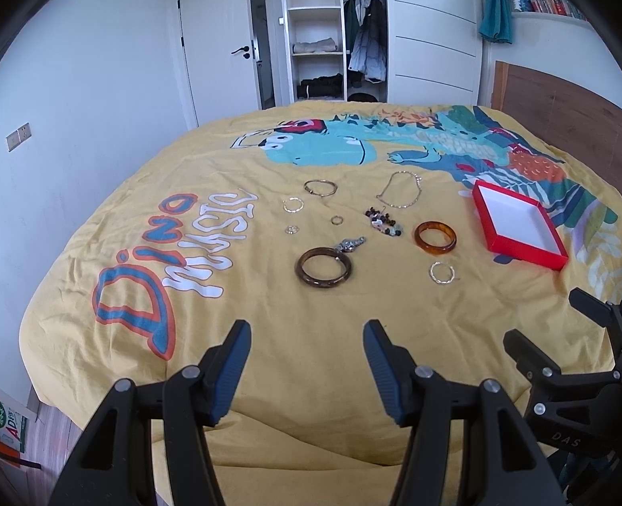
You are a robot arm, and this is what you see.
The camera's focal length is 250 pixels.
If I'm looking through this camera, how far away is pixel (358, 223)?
Approximately 16.3 inches.
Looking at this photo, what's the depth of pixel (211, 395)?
Approximately 2.5 inches.
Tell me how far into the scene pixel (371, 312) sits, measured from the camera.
Approximately 11.2 inches.
